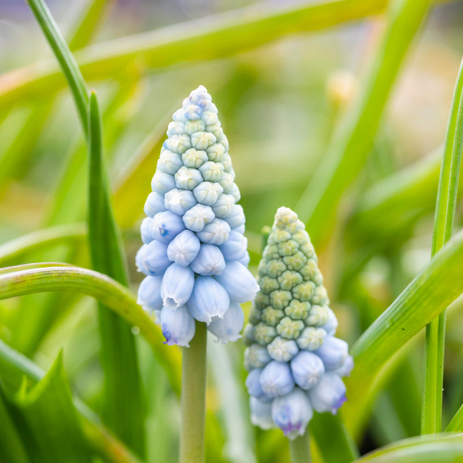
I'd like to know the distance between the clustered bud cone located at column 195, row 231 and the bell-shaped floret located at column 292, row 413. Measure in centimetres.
2.4
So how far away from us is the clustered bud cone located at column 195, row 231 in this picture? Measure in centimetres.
8.7
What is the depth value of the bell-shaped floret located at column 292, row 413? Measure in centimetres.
9.1
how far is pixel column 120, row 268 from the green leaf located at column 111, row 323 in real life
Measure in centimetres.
0.8
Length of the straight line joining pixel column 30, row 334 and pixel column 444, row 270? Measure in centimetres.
8.6
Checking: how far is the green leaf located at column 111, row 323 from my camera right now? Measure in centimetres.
11.2
